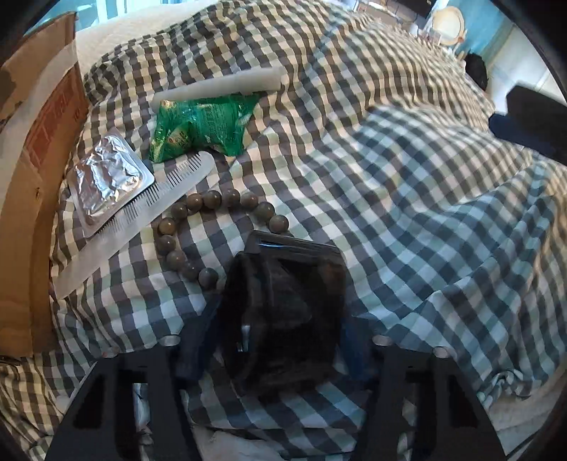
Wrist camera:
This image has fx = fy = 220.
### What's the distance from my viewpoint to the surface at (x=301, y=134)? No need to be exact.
170 mm

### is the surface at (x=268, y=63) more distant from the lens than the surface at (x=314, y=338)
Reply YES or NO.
YES

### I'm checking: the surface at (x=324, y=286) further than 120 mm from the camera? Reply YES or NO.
NO

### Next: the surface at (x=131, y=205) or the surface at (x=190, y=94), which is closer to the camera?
The surface at (x=131, y=205)

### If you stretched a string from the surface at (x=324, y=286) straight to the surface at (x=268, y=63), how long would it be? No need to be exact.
197 mm

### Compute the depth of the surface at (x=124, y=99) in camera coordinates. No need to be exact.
149 mm

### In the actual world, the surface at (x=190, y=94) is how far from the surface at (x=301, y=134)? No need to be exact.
108 mm

